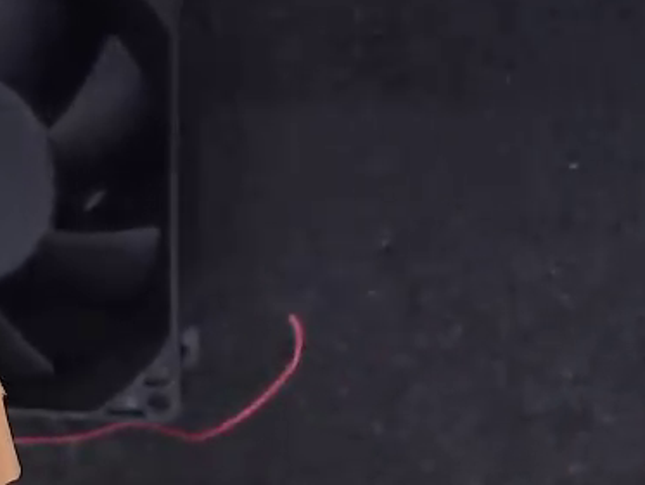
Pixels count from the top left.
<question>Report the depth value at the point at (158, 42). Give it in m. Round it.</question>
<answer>0.17 m</answer>
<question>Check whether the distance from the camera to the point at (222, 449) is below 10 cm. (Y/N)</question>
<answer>N</answer>
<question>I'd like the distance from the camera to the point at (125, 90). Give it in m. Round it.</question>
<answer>0.17 m</answer>
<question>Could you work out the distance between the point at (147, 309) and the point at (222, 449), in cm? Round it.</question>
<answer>5 cm</answer>
